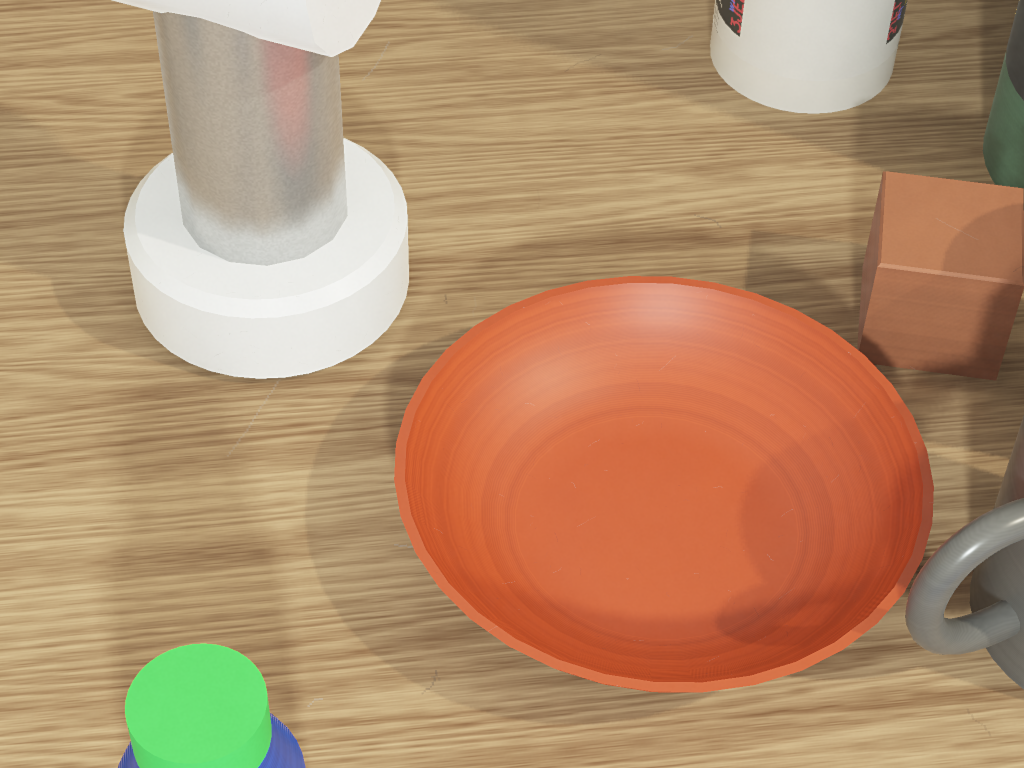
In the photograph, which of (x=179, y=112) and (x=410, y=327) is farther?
(x=410, y=327)

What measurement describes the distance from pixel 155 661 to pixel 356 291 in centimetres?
20.1

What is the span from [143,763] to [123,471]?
7.43 inches

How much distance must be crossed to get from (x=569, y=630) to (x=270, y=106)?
0.560 ft

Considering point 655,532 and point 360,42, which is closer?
point 655,532

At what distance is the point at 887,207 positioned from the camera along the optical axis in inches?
24.04

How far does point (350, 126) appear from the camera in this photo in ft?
2.294

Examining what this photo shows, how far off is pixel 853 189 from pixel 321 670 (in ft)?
0.871

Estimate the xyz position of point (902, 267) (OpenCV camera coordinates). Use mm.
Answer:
(118, -35, 593)

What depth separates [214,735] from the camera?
40.9 centimetres

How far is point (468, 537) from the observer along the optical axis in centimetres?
56.1

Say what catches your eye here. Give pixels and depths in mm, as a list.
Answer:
- block [942, 275]: 592 mm

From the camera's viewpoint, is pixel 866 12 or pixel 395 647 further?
pixel 866 12

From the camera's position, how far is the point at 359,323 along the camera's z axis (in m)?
0.611

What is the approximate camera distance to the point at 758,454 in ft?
1.949

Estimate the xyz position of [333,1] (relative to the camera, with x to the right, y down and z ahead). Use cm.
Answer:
(-4.8, -10.2, 52.3)

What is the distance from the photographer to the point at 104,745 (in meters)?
0.526

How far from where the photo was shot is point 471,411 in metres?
0.586
